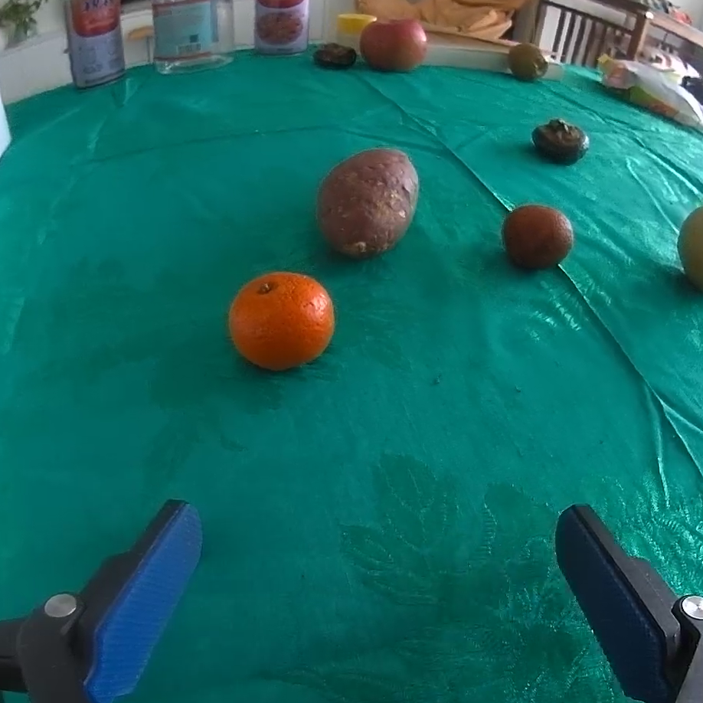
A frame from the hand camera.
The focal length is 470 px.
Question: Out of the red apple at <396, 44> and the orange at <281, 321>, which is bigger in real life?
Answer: red apple

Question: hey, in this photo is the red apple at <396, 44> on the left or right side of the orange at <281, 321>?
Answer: right

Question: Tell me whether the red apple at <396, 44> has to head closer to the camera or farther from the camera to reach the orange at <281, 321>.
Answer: closer

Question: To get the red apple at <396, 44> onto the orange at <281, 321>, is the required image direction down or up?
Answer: down

